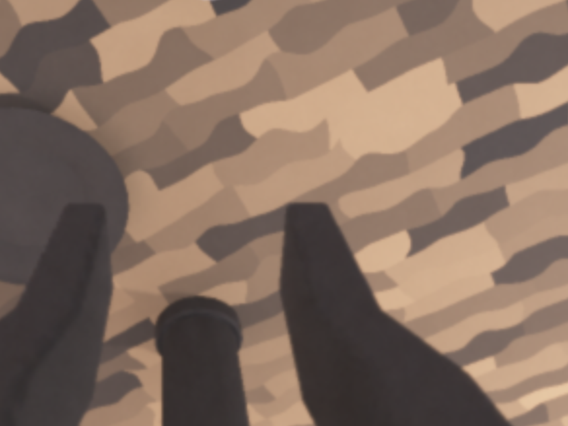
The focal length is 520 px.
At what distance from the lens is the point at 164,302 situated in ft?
1.74

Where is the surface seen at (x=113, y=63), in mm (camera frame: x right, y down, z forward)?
(-134, -116, 375)

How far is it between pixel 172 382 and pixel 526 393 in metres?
0.44

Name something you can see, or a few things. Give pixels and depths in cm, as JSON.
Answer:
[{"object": "plate", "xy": [10, 187], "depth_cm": 41.4}]

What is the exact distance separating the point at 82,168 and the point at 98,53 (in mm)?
101

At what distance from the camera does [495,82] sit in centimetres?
45.9

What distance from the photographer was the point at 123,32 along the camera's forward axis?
1.191 ft

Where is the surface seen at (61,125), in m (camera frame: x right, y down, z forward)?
(-0.180, -0.068, 0.381)

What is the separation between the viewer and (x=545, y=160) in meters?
0.52

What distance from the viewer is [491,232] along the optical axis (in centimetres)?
55.5

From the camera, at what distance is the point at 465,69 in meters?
0.45

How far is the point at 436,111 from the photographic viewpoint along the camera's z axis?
463 millimetres

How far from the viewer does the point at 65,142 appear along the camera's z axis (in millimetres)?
394
